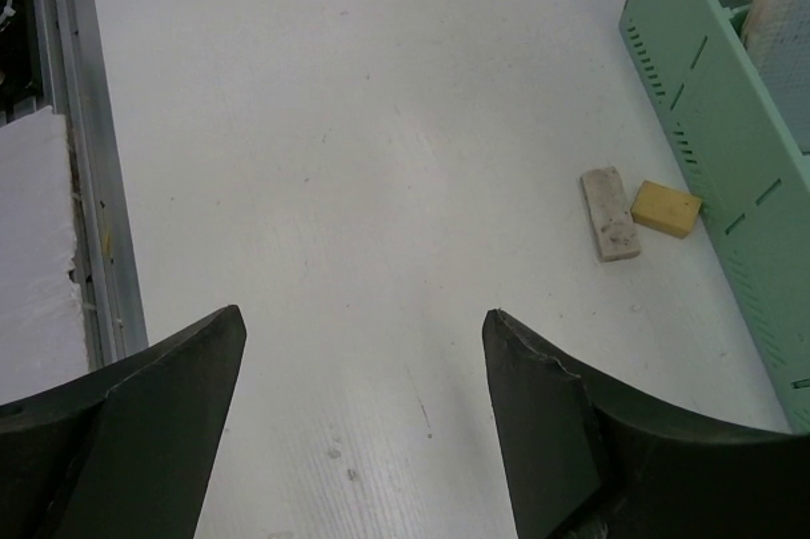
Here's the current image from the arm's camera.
Is the yellow block at (664,208) neither left of the centre nor in the exact middle of the photo?
Answer:
Yes
Which half of the picture (right or left) would you mask so that the part of the green slotted file rack at (704,112) disappears?
Answer:
Right
